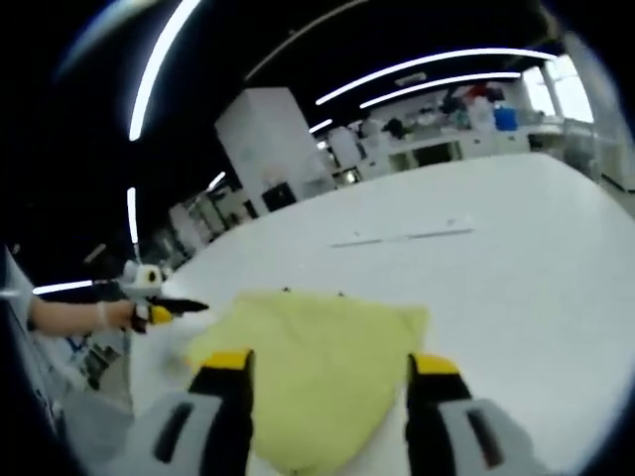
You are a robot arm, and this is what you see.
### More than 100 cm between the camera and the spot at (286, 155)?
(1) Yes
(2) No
1

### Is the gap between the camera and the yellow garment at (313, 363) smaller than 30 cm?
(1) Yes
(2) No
1

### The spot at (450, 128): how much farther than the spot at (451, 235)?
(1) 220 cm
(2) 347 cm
2

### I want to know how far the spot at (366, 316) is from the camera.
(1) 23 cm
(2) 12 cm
1

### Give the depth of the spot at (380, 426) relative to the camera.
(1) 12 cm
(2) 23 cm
1

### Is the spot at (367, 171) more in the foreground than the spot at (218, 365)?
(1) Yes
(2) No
2

